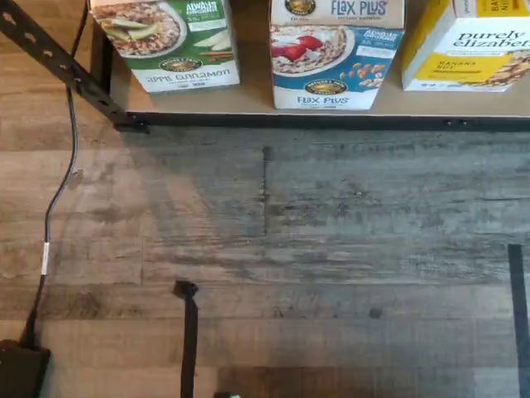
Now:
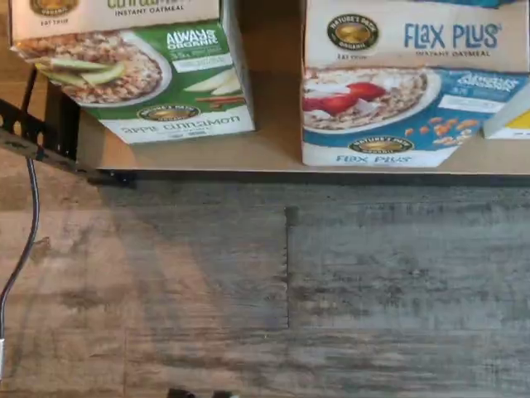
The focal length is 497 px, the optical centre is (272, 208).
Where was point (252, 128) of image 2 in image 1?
[237, 81]
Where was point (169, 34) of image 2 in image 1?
[188, 4]
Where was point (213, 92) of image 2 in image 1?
[212, 48]
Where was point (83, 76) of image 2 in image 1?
[129, 33]
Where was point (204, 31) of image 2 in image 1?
[209, 2]
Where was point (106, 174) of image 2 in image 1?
[129, 118]
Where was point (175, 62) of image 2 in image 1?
[189, 24]
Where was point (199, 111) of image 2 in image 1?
[202, 64]
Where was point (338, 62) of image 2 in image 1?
[291, 22]
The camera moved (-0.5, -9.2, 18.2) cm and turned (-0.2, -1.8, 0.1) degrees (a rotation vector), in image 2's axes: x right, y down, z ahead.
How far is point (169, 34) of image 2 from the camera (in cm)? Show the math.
In image 1: (188, 4)
Lens distortion: small
With the camera's turn undone = (188, 4) rotated by (0.2, 1.8, -0.1) degrees = (204, 3)
Parallax in x = 204 - 169 = 35 px
Pixels from centre = 204 - 272 = -68 px
Depth = (focal length * move right - pixels from centre * move ahead) / parallax = (497 * (-0.5) - (-68) * 18.2) / 35 = (-248.5 - (-1237.6)) / 35 = 989.1 / 35 = 28.3 cm
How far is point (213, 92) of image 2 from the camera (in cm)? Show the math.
In image 1: (212, 48)
Lens distortion: small
With the camera's turn undone = (212, 48) rotated by (0.2, 1.8, -0.1) degrees = (227, 47)
Parallax in y = 47 - 92 = -45 px
Pixels from centre = 47 - 208 = -161 px
Depth = (focal length * move down - pixels from centre * move ahead) / parallax = (497 * (-9.2) - (-161) * 18.2) / (-45) = (-4572.4 - (-2930.2)) / (-45) = -1642.2 / (-45) = 36.5 cm
